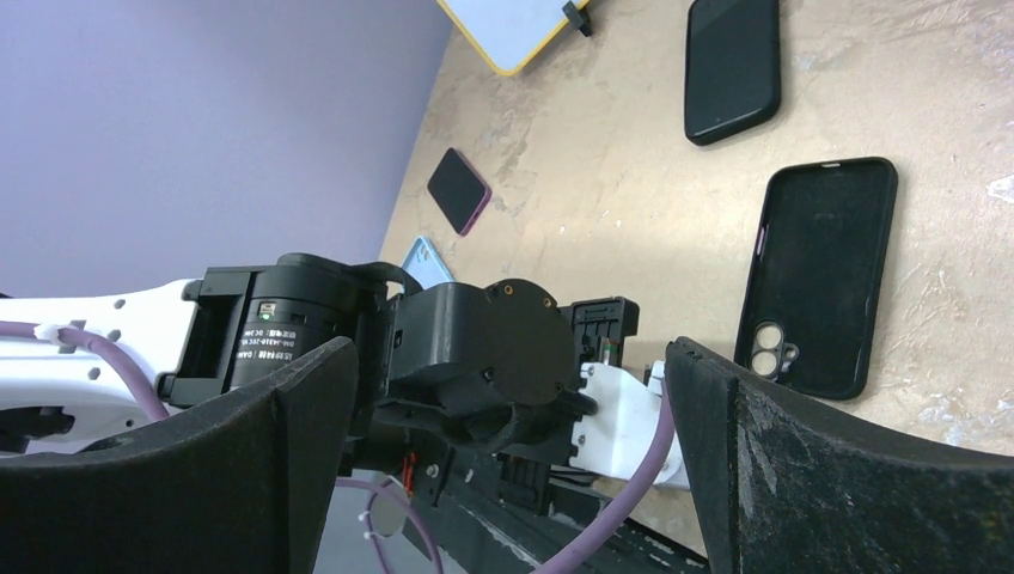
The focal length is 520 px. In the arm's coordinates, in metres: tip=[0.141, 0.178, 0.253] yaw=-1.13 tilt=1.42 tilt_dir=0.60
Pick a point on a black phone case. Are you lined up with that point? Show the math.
Black phone case: pixel (829, 202)
Where the gripper would land if it went straight down: (824, 448)
Gap right in the image ≈ 0.041 m
Gap up in the image ≈ 0.149 m
Image right, in the arm's axes = (cos(yaw), sin(yaw)) = (cos(-1.13), sin(-1.13)) = (0.427, -0.904)
Image up, in the arm's axes = (-sin(yaw), cos(yaw)) = (0.904, 0.427)
Move = gap right × image right + gap up × image up = 0.041 × (0.427, -0.904) + 0.149 × (0.904, 0.427) = (0.152, 0.027) m
New position = tip + move = (0.141, 0.178) + (0.152, 0.027) = (0.293, 0.205) m
Distance to move = √(0.152² + 0.027²) = 0.154 m
Lined up (within 0.02 m)? 0.154 ≥ 0.02, so no
